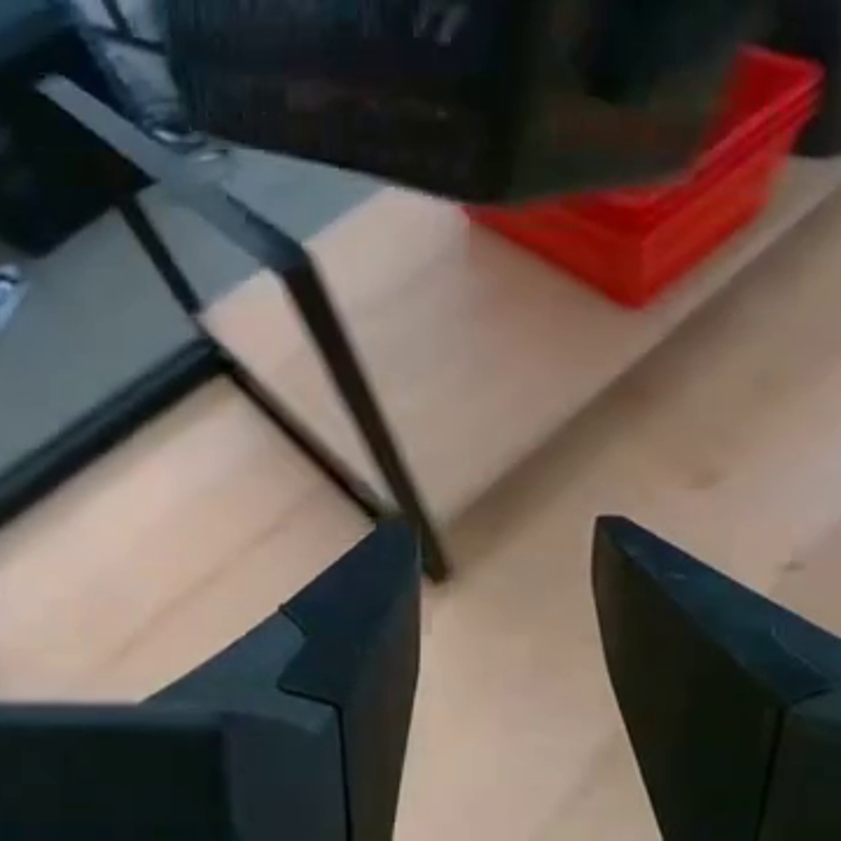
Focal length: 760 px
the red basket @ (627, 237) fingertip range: 242 mm
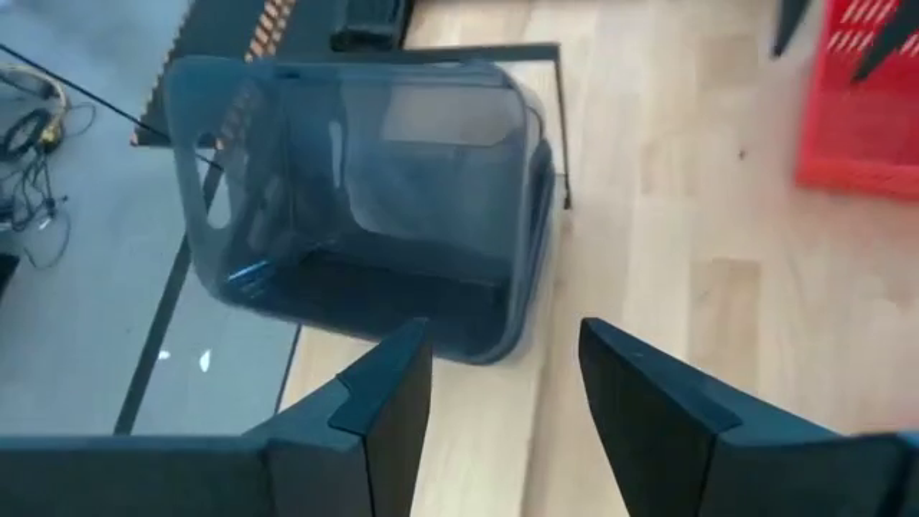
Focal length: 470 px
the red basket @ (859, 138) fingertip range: 392 mm
